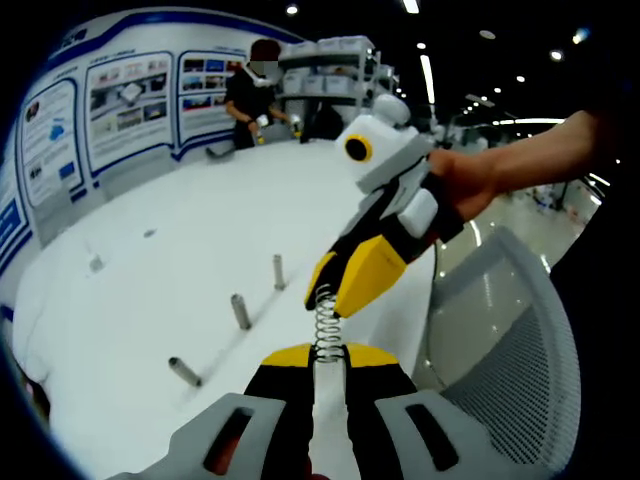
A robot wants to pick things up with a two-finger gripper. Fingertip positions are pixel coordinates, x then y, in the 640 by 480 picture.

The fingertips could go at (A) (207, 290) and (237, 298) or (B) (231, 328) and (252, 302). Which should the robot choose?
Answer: B

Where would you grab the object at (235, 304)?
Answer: [[230, 310], [253, 319]]

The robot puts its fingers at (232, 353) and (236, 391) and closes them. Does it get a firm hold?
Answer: No

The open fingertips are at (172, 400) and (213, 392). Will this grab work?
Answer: No

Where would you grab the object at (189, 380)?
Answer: [[177, 385], [196, 361]]

